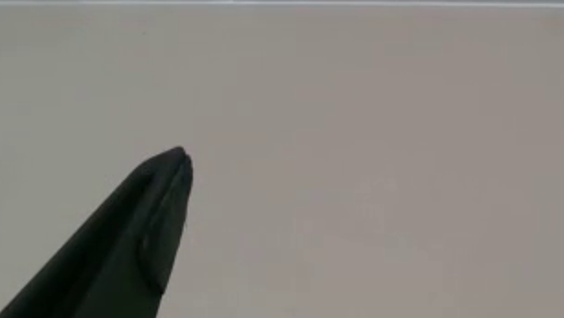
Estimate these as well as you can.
(1) How far is it from point (425, 269) over to point (199, 149), in centimetres?
Solution: 21.8 centimetres
(2) How distant is point (228, 127) from point (484, 232), in centimetres?
Solution: 23.7 centimetres
(3) Camera-to-point (250, 234) range, in centimetres?
Solution: 43.0 centimetres
(4) How much distance separates the camera from point (384, 8), in centimetres?
Solution: 66.5 centimetres
(5) Tell me the distance from the camera to point (425, 269). In centimetres, please.
Solution: 38.4 centimetres
(6) Of point (199, 149) and point (484, 232), which sits deeper in the scene?
Solution: Point (199, 149)
